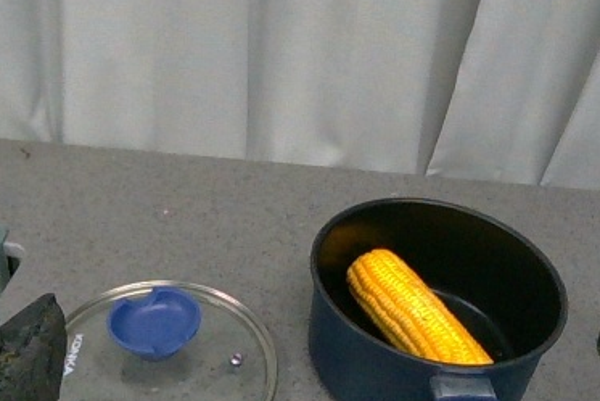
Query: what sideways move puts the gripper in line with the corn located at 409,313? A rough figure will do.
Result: right by 9 centimeters
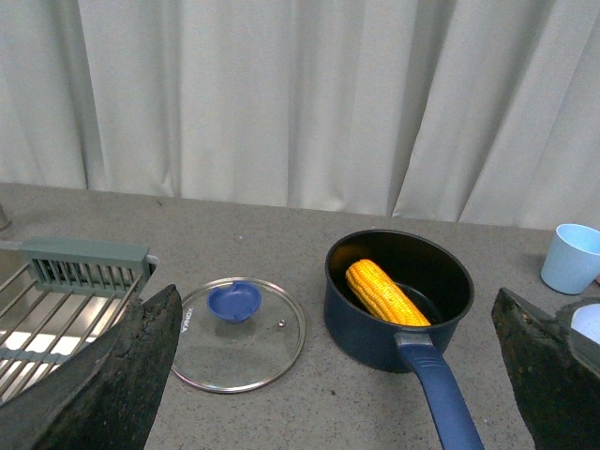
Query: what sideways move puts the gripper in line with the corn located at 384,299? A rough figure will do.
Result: right by 9 centimeters
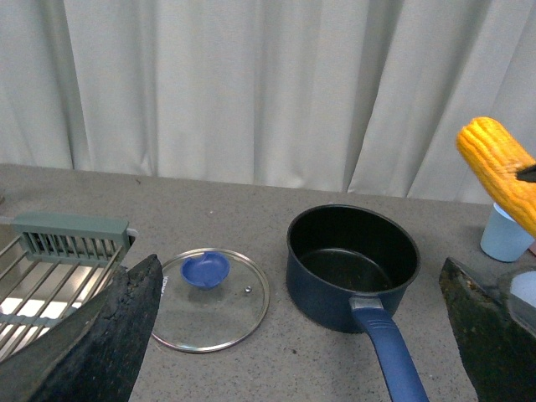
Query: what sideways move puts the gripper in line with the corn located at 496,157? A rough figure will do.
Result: right by 22 centimeters
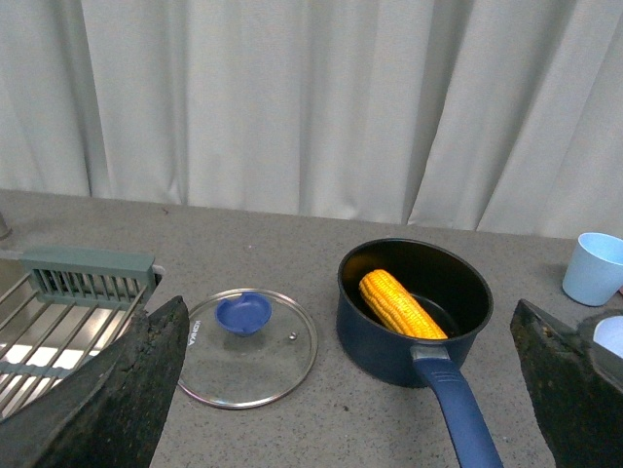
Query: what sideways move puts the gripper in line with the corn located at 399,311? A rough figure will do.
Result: right by 9 centimeters
